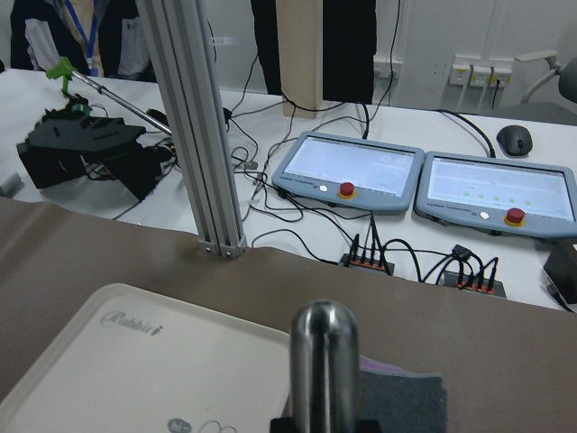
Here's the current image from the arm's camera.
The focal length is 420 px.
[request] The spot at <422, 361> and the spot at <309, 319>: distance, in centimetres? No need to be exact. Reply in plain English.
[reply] 43 centimetres or so.
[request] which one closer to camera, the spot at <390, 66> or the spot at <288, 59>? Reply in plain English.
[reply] That's the spot at <288, 59>.
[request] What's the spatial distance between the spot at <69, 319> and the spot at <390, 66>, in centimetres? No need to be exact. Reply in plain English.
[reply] Approximately 217 centimetres.
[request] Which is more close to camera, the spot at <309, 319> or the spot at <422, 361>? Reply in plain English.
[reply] The spot at <309, 319>.
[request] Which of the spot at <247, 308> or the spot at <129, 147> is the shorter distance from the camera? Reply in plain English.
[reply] The spot at <247, 308> is nearer the lens.
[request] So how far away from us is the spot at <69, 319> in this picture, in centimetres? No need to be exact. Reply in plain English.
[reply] Somewhere near 57 centimetres.
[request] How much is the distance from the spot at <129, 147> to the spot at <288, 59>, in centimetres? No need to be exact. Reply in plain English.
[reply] Looks like 46 centimetres.
